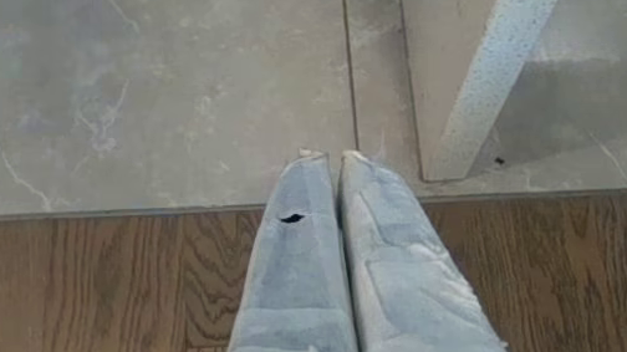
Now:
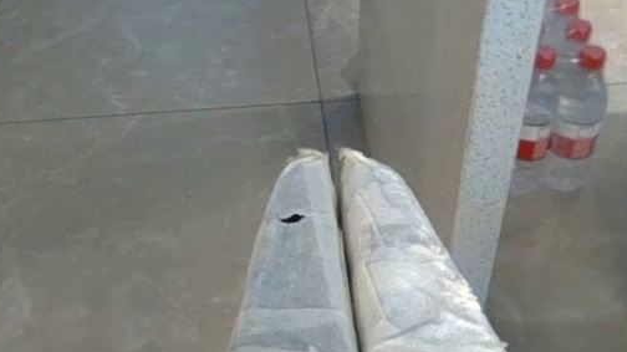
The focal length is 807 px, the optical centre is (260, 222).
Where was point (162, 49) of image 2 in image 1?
out of view
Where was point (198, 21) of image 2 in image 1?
out of view
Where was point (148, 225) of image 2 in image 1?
out of view
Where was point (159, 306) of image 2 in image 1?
[116, 29]
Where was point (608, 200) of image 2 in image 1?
out of view
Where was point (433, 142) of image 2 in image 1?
out of view
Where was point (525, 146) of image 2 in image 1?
out of view
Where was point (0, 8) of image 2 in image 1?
out of view
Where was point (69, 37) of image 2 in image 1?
out of view
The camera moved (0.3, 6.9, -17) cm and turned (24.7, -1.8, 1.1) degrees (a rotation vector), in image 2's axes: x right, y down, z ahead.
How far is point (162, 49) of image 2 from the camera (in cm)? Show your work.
Match in image 1: out of view, so can't triangulate
Estimated depth ≈ 154.3 cm
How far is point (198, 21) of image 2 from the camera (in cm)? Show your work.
Match in image 1: out of view, so can't triangulate
Estimated depth ≈ 161.1 cm
